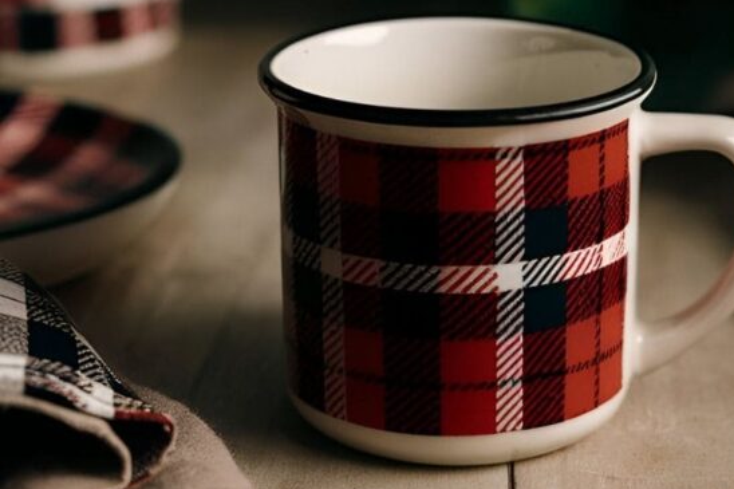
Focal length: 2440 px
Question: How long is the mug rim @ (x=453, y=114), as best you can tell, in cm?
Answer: 8.2

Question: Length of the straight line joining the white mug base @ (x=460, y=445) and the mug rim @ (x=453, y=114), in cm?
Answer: 7.5

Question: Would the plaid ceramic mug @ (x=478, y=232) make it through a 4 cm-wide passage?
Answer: No

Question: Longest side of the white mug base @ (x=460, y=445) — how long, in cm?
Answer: 6.5

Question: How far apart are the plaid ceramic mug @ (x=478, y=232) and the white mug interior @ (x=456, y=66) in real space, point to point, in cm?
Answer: 8.3

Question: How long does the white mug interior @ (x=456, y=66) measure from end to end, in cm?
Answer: 8.8

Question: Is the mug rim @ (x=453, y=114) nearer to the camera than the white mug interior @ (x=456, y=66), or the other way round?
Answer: mug rim

